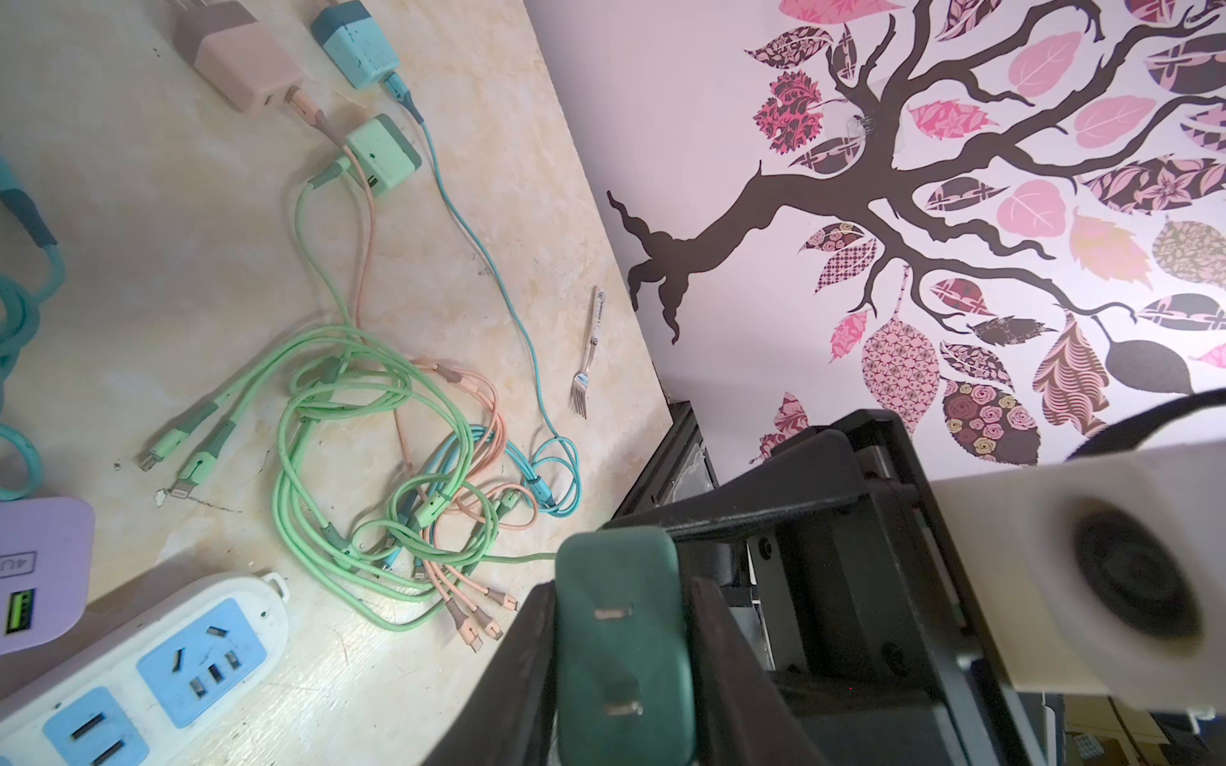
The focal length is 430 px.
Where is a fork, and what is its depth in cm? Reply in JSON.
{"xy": [588, 352], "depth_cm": 53.0}
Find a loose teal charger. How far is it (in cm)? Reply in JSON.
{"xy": [355, 43], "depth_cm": 31.8}
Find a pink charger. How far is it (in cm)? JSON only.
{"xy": [238, 59], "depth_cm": 24.8}
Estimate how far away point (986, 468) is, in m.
0.588
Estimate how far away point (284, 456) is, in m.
0.235
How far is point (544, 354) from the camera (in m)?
0.463
